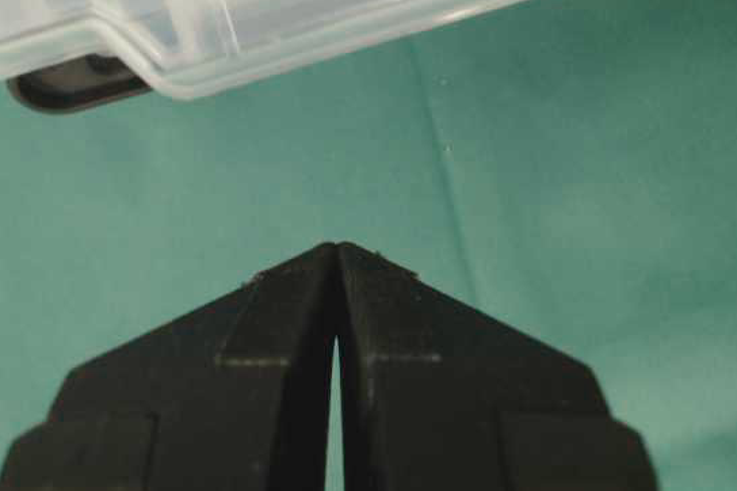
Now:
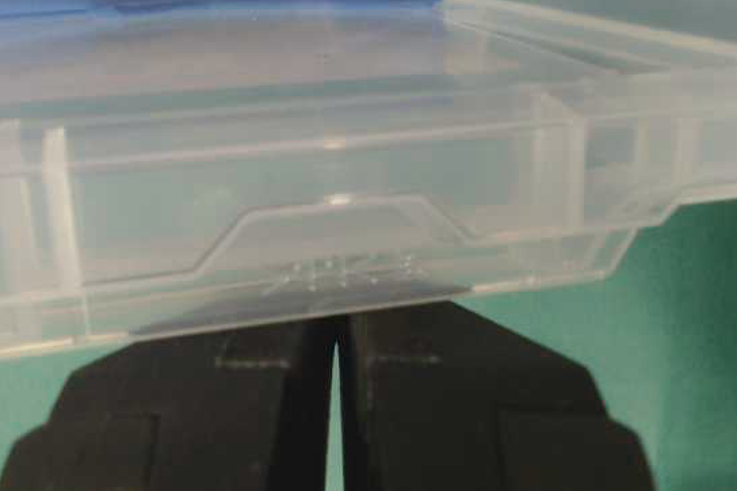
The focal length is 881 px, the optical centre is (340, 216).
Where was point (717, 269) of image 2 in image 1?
out of view
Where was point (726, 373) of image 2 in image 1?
out of view
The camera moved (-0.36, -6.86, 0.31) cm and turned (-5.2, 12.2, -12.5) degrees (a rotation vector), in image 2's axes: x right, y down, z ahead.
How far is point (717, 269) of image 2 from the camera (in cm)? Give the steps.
Same point in image 1: out of view, so can't triangulate
Depth ≈ 33.1 cm
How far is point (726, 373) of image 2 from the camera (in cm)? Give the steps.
Same point in image 1: out of view, so can't triangulate
Depth ≈ 34.8 cm
